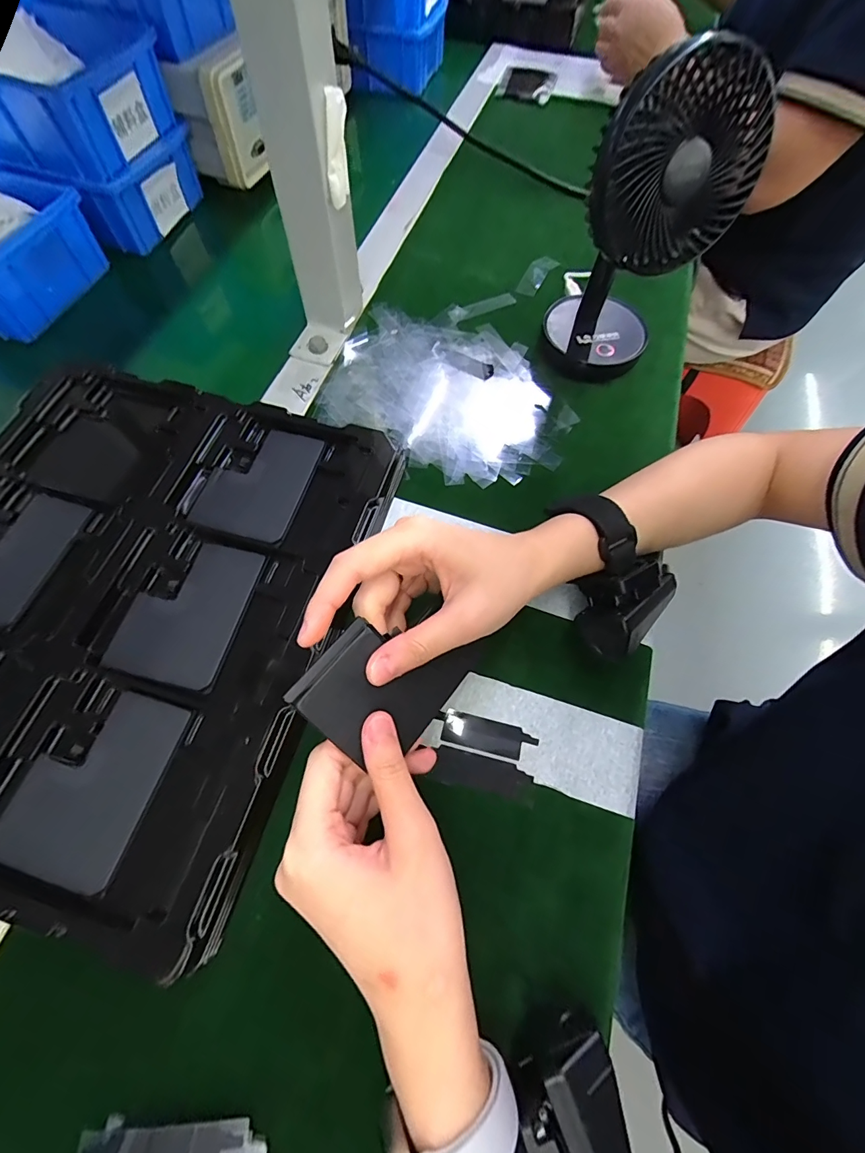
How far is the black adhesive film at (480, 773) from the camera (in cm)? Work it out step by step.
Edges: (435, 763), (533, 787)
Physical size ≈ 6.0 cm
Size in pixels = √((533 − 435)² + (787 − 763)²) = 101 px
Focal length ≈ 440 px
Depth = focal length × physical size / size in pixels = 440 × 6.0 / 101 = 26.1 cm
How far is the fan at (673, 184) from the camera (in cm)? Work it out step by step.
Edges: (740, 36), (569, 376)
Physical size ≈ 28.5 cm
Size in pixels = √((740 − 569)² + (376 − 36)²) = 381 px
Depth = focal length × physical size / size in pixels = 440 × 28.5 / 381 = 32.9 cm
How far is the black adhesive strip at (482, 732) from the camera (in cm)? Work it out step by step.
Edges: (436, 718), (537, 745)
Physical size ≈ 6.4 cm
Size in pixels = √((537 − 436)² + (745 − 718)²) = 105 px
Depth = focal length × physical size / size in pixels = 440 × 6.4 / 105 = 26.8 cm
